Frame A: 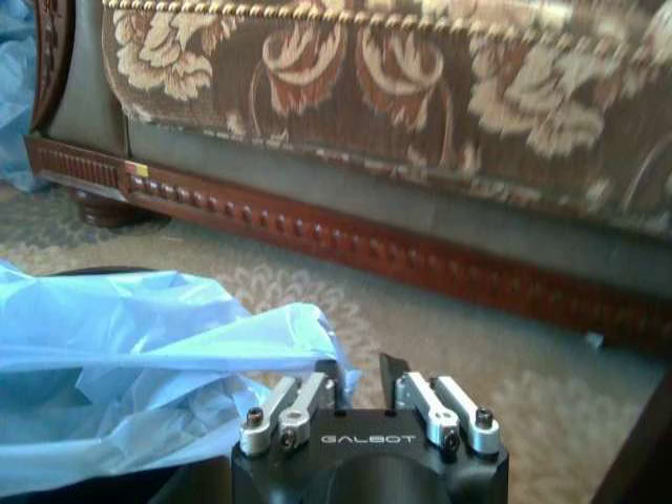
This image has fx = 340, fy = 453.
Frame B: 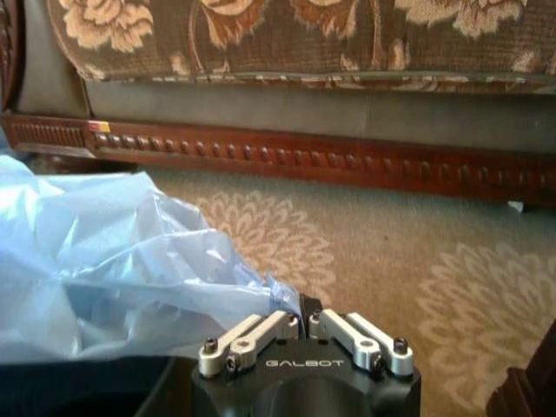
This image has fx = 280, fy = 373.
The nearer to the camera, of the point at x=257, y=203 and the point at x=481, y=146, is the point at x=481, y=146.
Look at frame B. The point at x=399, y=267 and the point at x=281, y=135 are 33.1 cm apart.
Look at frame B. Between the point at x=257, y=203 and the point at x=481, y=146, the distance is 51.5 cm.
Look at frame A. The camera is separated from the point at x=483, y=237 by 65.5 cm.
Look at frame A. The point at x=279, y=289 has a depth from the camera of 77.8 cm.
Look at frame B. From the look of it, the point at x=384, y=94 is 57.3 cm from the camera.
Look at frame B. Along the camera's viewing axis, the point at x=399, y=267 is 59.0 cm out.
